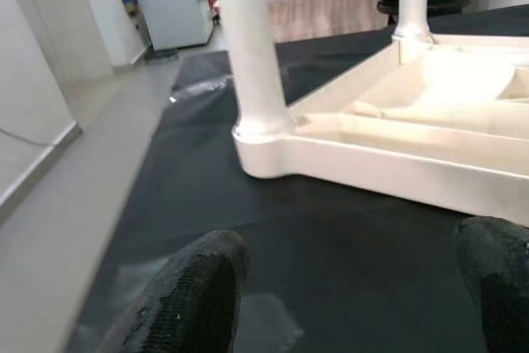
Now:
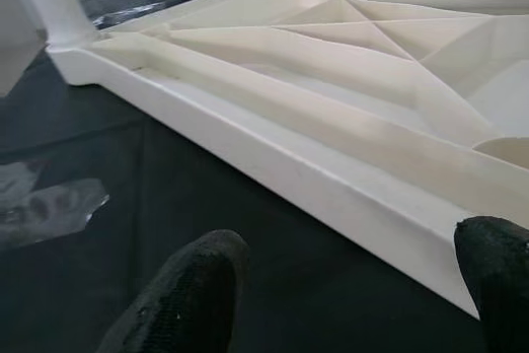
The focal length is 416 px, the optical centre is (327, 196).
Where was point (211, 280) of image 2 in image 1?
on the gripper
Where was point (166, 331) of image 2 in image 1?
on the gripper
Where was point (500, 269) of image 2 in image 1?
on the gripper
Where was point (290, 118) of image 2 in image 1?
hidden
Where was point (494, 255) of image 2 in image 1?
on the gripper
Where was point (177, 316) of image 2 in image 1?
on the gripper
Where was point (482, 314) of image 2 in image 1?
on the gripper
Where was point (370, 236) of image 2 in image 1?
out of view
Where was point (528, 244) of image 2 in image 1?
on the gripper
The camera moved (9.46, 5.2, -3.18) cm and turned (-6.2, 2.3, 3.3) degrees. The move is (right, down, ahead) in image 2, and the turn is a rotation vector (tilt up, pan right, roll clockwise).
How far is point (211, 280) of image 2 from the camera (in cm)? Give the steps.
Match in image 1: it moves with the camera, so can't triangulate
Depth: about 7.8 cm
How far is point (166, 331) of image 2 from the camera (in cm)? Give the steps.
Match in image 1: it moves with the camera, so can't triangulate
Depth: about 6.3 cm
